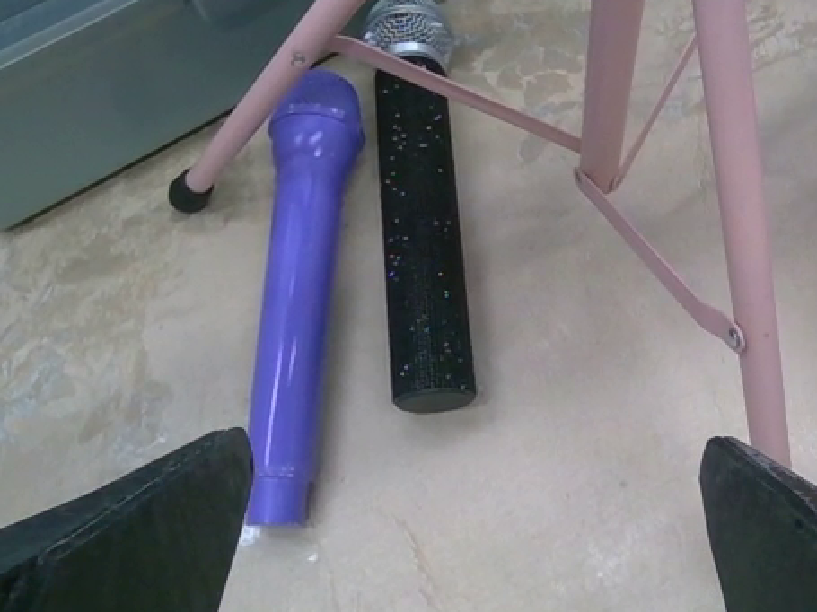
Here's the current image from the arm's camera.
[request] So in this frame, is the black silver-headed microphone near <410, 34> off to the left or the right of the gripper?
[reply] left
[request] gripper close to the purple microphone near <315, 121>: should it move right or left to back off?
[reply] right
